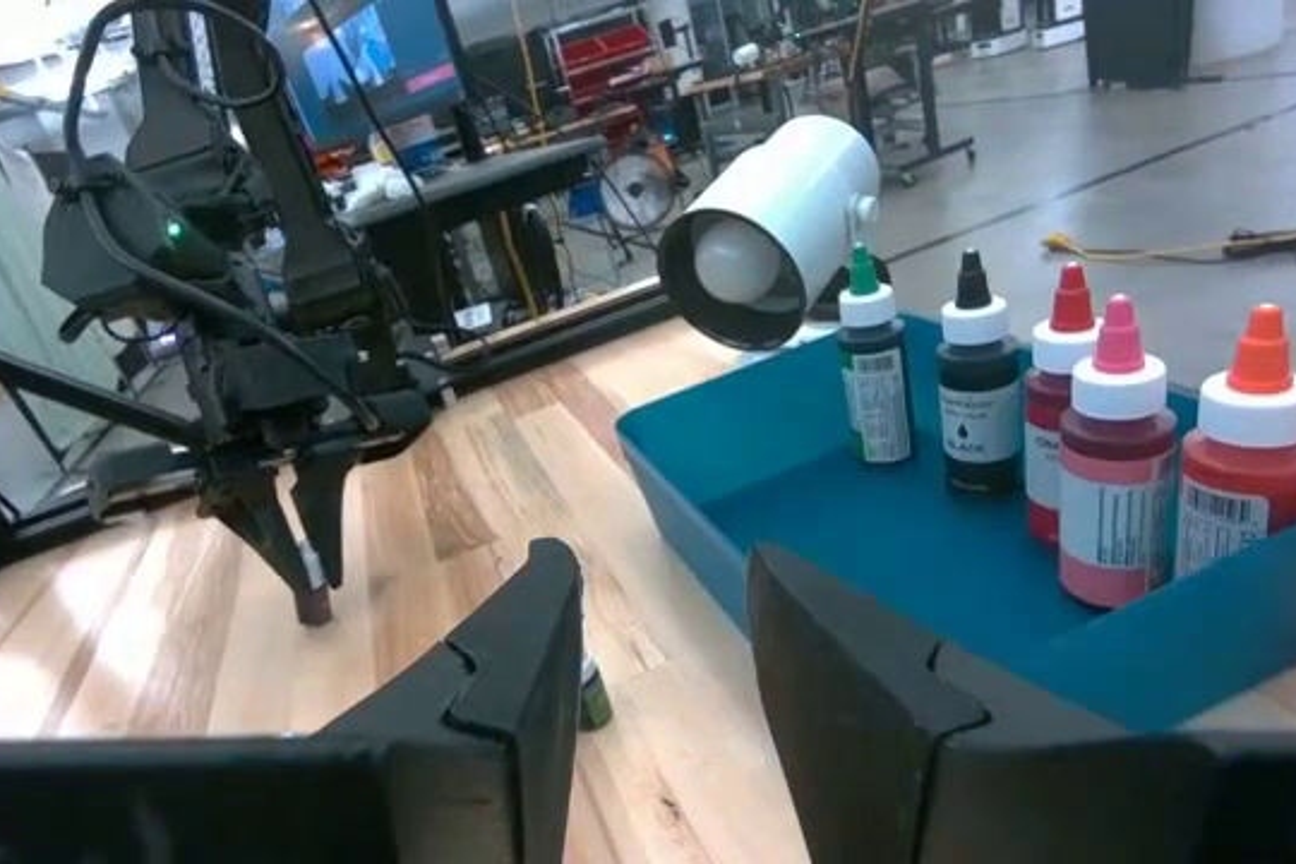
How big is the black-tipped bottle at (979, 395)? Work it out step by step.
Actual span ≈ 11.6 cm
Endpoints: (973, 250), (984, 492)
Span in the image = √((984 - 973)² + (492 - 250)²) = 242 px
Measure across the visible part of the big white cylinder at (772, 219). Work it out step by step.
Actual span ≈ 17.6 cm
Endpoints: (699, 326), (841, 121)
Span in the image = √((841 - 699)² + (326 - 121)²) = 249 px
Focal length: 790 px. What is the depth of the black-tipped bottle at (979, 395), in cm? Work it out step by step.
Distance = focal length · actual span / span in the image = 790 · 11.6 / 242 = 37.9 cm
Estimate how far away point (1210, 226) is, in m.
2.956
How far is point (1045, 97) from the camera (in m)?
5.136
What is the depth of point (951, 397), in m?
0.367
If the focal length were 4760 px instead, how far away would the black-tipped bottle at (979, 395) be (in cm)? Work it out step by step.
Distance = focal length · actual span / span in the image = 4760 · 11.6 / 242 = 228.2 cm
